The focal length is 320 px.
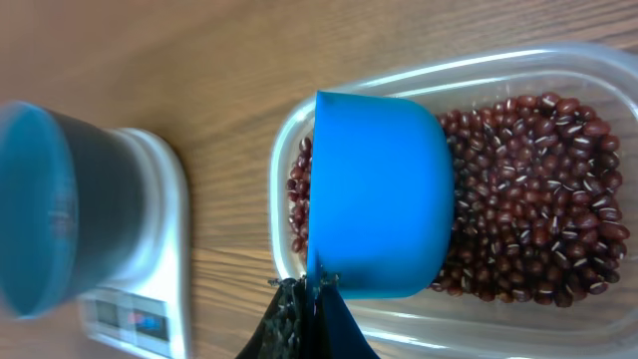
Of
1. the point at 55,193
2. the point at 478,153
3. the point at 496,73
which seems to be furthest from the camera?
the point at 55,193

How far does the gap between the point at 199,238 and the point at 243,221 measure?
0.186 feet

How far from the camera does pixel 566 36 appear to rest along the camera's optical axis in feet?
0.554

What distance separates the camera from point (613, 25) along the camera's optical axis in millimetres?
160

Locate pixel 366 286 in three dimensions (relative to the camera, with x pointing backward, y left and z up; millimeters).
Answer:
(-104, -16, -35)

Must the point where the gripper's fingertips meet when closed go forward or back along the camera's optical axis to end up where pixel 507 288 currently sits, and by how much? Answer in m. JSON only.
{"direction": "forward", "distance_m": 0.048}

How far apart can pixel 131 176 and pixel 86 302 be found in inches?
9.59

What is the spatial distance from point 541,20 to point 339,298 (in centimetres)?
19.0

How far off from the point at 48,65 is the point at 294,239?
0.525 m

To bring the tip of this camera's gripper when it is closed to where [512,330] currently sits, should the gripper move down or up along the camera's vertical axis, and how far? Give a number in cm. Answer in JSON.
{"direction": "down", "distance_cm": 4.9}

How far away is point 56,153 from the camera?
219 millimetres

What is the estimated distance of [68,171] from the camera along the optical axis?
21.4 cm

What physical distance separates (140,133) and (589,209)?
0.340 meters

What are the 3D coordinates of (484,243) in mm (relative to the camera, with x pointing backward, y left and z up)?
(-149, -78, -30)

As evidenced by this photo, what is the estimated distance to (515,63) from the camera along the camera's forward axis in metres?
0.180

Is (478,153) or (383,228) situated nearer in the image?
(383,228)

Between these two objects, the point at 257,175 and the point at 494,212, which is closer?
the point at 494,212

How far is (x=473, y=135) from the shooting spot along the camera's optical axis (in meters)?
0.155

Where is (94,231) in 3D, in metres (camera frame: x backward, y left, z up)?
(-0.226, 0.157, -0.038)

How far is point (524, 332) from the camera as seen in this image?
0.174 meters

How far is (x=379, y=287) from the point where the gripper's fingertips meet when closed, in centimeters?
2.3

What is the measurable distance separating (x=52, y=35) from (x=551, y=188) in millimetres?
625

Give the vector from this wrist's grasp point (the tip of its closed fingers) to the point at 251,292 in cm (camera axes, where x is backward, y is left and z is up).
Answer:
(-17.3, 5.4, -6.0)

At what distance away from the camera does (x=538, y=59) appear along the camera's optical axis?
6.87 inches

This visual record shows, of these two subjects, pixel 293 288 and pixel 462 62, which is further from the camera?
pixel 462 62

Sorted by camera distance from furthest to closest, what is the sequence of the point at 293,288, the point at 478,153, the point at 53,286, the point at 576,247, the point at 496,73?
the point at 53,286 → the point at 496,73 → the point at 478,153 → the point at 576,247 → the point at 293,288

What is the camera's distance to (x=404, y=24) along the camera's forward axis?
0.694 feet
